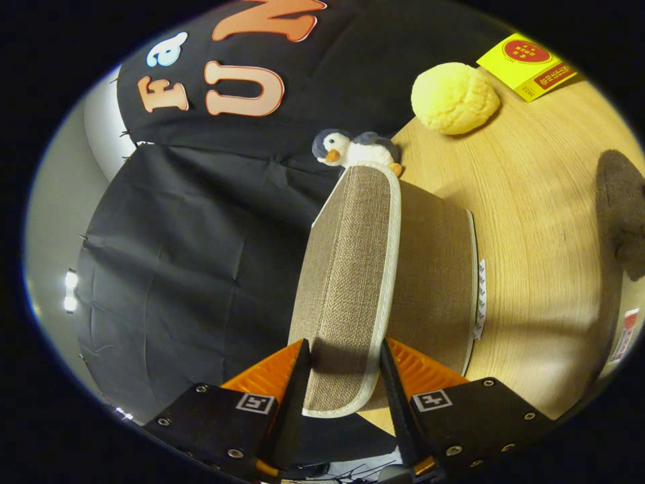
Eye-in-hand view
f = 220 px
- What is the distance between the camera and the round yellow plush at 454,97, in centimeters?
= 20.5
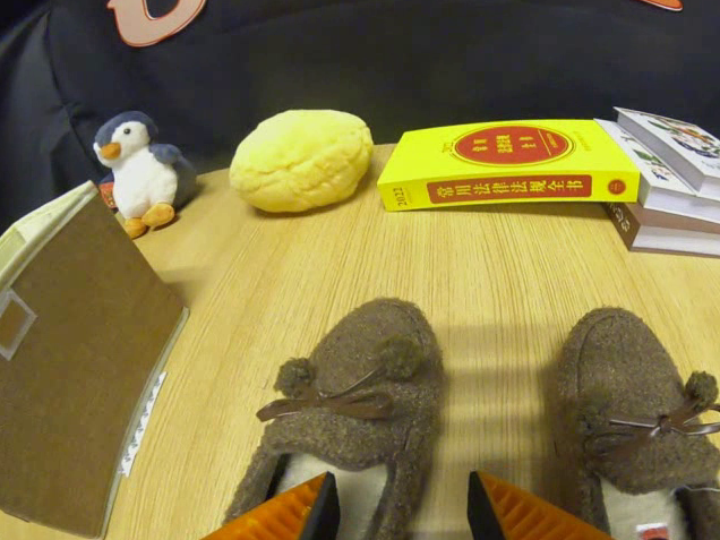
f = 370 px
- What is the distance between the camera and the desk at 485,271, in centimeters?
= 30.4
